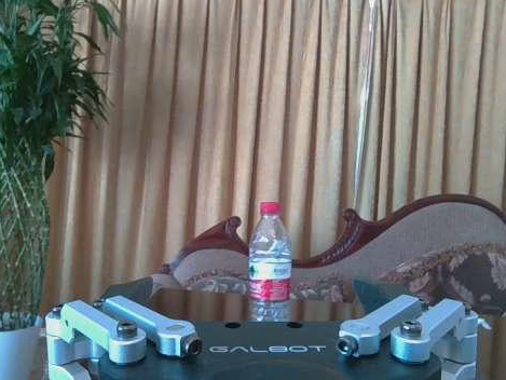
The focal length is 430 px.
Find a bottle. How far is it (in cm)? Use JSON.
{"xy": [270, 243], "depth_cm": 64.1}
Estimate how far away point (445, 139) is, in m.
2.615
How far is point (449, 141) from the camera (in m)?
2.613
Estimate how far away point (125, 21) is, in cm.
265.2
